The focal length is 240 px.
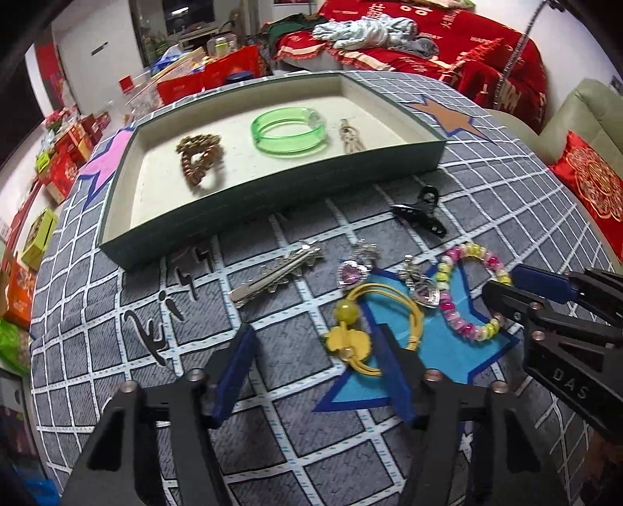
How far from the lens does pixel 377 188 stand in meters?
0.178

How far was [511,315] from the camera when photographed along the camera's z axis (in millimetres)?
105

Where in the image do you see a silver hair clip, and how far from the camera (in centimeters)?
(273, 273), 13.5 centimeters

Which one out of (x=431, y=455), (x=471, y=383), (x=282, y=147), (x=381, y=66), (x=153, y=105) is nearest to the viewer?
(x=431, y=455)

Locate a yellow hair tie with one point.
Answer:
[347,339]

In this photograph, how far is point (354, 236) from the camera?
156mm

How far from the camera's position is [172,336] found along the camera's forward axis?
0.120 meters

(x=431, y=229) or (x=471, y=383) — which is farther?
(x=431, y=229)

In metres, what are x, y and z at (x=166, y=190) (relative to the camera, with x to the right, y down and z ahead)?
(-0.136, -0.070, 0.182)

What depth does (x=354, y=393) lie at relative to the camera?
0.357ft

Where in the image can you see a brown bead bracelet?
(199, 160)

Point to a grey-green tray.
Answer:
(273, 195)

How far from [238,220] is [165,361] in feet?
0.339

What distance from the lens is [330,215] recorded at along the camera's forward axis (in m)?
0.164

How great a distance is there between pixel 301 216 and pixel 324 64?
5.864ft

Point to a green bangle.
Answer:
(288, 132)

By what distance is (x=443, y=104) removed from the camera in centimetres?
30.0

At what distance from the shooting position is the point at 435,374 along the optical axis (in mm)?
74

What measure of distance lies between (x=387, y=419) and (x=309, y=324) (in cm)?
6.7

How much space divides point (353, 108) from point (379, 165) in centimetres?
15.6

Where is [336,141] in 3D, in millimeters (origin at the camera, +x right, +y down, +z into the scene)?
(21, -120, 208)

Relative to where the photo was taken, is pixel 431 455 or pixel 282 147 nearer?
pixel 431 455
